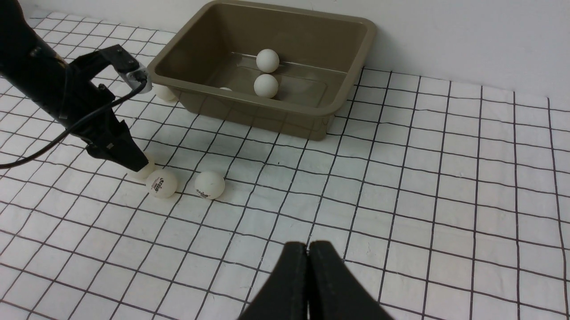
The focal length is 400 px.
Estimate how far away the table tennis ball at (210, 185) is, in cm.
52.0
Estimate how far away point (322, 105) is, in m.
0.657
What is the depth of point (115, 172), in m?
0.598
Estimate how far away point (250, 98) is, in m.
0.544
